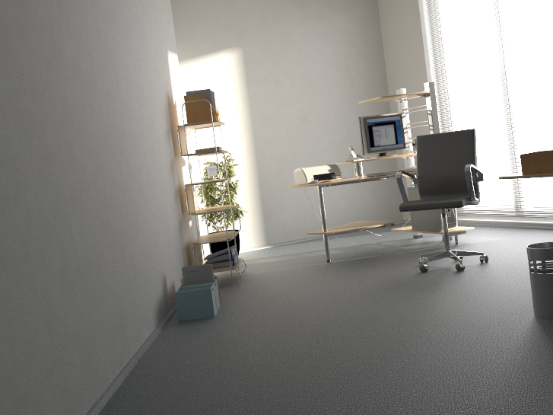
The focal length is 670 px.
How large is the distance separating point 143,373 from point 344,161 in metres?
5.26

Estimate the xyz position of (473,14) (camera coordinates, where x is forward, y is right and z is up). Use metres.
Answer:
(7.14, 2.11, 2.07)

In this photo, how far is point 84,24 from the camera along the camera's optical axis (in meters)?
3.48

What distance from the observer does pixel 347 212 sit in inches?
327

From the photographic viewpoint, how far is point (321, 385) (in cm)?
294

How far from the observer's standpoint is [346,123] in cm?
830

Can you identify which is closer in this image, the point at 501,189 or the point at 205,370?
the point at 205,370

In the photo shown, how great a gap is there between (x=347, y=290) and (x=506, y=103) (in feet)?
10.5

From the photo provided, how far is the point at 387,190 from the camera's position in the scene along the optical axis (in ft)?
28.1

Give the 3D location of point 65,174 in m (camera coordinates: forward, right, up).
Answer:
(2.95, -0.92, 0.14)

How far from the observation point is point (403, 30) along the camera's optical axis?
810 cm

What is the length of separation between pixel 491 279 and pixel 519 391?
2122mm

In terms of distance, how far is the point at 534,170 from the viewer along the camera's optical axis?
3.81 metres

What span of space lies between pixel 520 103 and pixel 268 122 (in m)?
2.77

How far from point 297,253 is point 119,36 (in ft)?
11.2

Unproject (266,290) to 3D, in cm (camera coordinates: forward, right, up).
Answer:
(525, -8, -64)

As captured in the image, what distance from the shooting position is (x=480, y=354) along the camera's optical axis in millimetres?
3085

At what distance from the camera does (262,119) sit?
25.6 feet

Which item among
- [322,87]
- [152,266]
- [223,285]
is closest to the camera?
[152,266]

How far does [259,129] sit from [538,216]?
3168 millimetres

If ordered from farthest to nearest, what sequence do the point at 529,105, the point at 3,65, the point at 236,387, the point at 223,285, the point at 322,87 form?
1. the point at 322,87
2. the point at 529,105
3. the point at 223,285
4. the point at 236,387
5. the point at 3,65

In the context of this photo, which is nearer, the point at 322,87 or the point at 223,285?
the point at 223,285

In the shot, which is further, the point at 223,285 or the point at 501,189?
the point at 501,189
